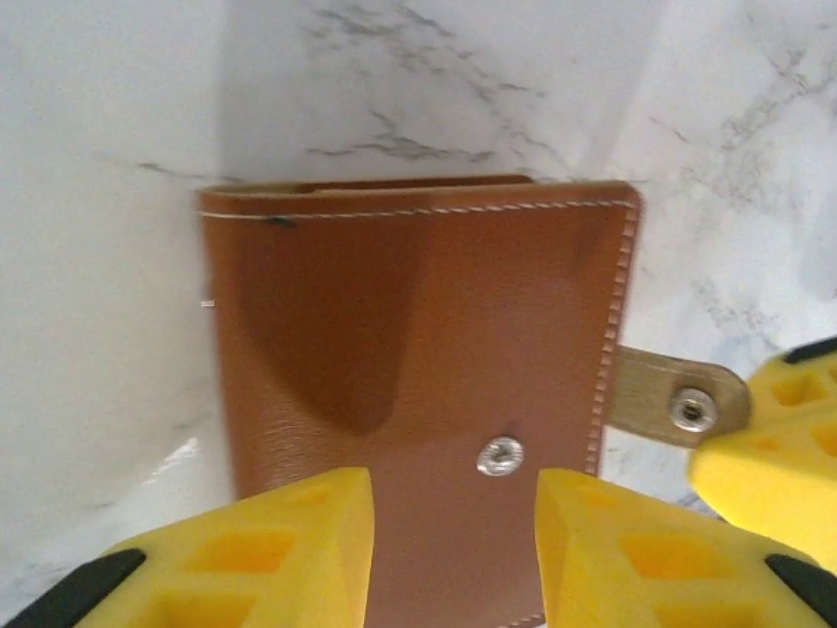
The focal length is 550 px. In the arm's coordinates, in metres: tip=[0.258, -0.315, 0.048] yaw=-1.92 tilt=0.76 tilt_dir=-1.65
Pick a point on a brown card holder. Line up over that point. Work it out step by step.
Brown card holder: pixel (405, 323)
Spot straight below the gripper: (418, 471)
Offset right in the image: about -0.002 m
Offset up in the image: about 0.029 m
Image right, in the arm's axes = (cos(yaw), sin(yaw)) = (cos(-1.92), sin(-1.92)) = (-0.342, -0.940)
Image up, in the arm's axes = (-sin(yaw), cos(yaw)) = (0.940, -0.342)
Move = offset right * image right + offset up * image up = -0.002 * (-0.342, -0.940) + 0.029 * (0.940, -0.342) = (0.028, -0.008) m
Target = tip + move = (0.258, -0.315) + (0.028, -0.008) = (0.286, -0.323) m
Length of the move = sqrt(0.028^2 + (-0.008)^2) = 0.029 m
Lined up before the move (within 0.02 m)? 0.029 >= 0.02, so no
